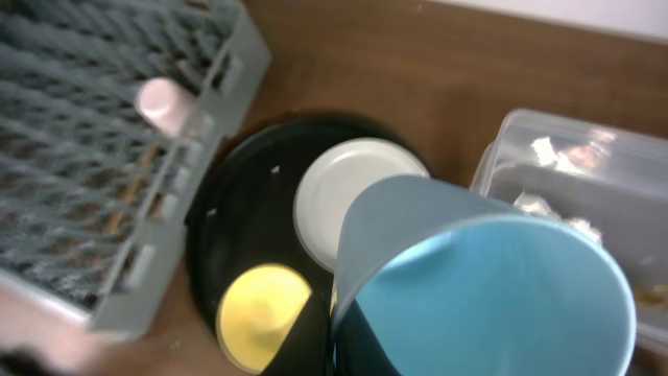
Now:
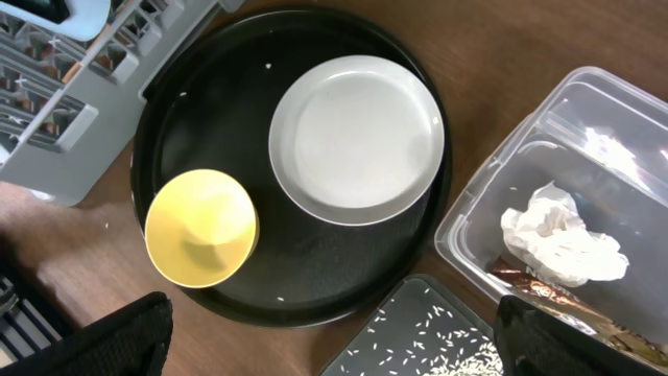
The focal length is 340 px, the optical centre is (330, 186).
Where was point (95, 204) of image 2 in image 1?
[160, 330]
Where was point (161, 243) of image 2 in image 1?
[234, 341]
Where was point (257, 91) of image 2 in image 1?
[273, 192]
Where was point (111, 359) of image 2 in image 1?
on the gripper
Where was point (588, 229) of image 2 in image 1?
[563, 217]
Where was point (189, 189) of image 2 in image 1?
[244, 288]
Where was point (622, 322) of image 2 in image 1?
hidden
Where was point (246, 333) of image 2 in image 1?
out of view
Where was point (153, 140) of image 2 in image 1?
[199, 257]
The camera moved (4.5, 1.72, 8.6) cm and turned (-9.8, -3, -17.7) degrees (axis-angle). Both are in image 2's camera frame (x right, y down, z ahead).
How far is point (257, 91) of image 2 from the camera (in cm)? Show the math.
In image 1: (273, 192)
Lens distortion: small
With the camera's turn undone = (273, 192) rotated by (9.8, 3, 17.7) degrees = (300, 119)
Disparity in x = 300 - 257 = 43 px
Pixels from centre = 300 - 330 = -30 px
Depth = (focal length × move right - pixels from centre × move ahead) / disparity = (340 × 4.5 - (-30) × 8.6) / 43 = (1530 - (-258)) / 43 = 1788 / 43 = 41.6 cm
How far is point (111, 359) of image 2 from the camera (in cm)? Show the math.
In image 1: it moves with the camera, so can't triangulate
Depth by eye ≈ 7.1 cm
